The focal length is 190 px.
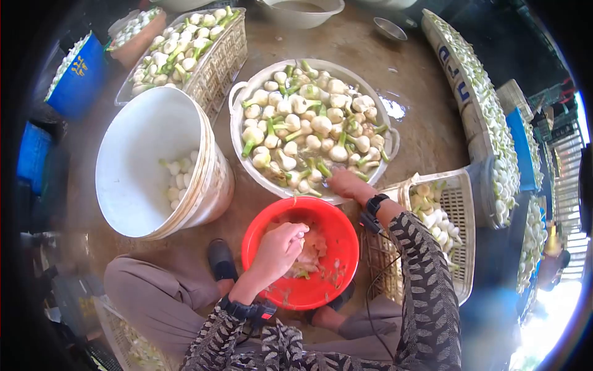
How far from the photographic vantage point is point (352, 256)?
0.465m

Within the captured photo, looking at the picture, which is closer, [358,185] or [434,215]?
[358,185]

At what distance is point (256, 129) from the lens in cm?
52.7

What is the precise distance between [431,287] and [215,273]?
630 mm

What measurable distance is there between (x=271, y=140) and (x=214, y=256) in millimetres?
435

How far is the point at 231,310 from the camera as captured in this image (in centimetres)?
26.2

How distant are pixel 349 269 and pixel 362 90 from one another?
612mm

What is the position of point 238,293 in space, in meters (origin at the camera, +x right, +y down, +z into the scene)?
(-0.116, 0.174, 0.275)

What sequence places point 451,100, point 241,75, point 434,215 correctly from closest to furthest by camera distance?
point 434,215, point 241,75, point 451,100

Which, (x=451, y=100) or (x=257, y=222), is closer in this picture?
(x=257, y=222)

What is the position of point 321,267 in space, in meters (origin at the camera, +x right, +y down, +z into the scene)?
(0.050, 0.244, 0.582)

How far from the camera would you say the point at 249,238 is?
1.374 ft

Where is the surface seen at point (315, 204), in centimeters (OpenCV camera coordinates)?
(2.2, 3.1, 47.0)

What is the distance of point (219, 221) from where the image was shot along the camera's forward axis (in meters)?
0.615

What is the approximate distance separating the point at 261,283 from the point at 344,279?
25.6cm

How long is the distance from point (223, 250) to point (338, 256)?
386 mm

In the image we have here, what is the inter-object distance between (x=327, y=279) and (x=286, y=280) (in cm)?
13.3

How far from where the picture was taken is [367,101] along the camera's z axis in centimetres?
58.0

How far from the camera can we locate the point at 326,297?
436mm

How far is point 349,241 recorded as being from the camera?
48.1 cm

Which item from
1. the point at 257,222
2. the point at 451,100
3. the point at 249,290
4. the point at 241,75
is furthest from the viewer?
the point at 451,100

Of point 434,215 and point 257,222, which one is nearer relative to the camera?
point 257,222

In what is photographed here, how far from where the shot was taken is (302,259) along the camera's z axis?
0.576 m
